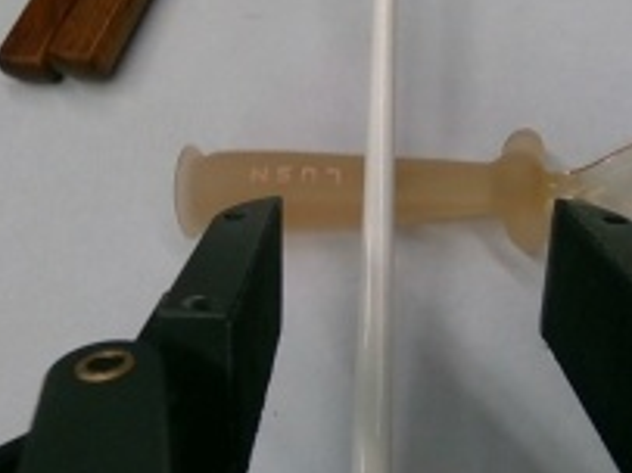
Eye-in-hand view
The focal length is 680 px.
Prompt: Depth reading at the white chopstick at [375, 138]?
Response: Approximately 14.6 cm.

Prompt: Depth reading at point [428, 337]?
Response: Approximately 13.9 cm.

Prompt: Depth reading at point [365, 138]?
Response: Approximately 16.1 cm.

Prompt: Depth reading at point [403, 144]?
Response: Approximately 15.9 cm.

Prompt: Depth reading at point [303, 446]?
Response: Approximately 13.5 cm.

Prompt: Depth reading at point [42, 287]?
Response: Approximately 16.1 cm.

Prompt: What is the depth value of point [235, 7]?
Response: Approximately 18.7 cm.

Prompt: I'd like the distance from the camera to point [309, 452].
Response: Approximately 13.4 cm.

